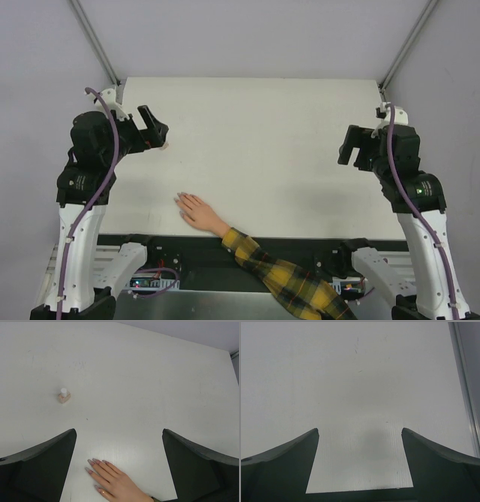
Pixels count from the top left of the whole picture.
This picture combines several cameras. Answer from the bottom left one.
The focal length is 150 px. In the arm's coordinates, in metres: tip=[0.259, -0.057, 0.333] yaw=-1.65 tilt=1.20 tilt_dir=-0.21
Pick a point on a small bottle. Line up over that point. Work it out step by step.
Small bottle: pixel (64, 396)
Going straight down, the gripper lands at: (85, 449)
Gap right in the image ≈ -0.075 m
Gap up in the image ≈ 0.153 m
Image right, in the arm's axes = (cos(yaw), sin(yaw)) = (cos(-1.65), sin(-1.65)) = (-0.079, -0.997)
Image up, in the arm's axes = (-sin(yaw), cos(yaw)) = (0.997, -0.079)
Move = gap right * image right + gap up * image up = -0.075 * (-0.079, -0.997) + 0.153 * (0.997, -0.079) = (0.158, 0.063) m
Goal = tip + move = (0.259, -0.057) + (0.158, 0.063) = (0.417, 0.006) m
Length of the move = sqrt(0.158^2 + 0.063^2) = 0.170 m
Lined up already (within 0.02 m)? 0.170 >= 0.02, so no
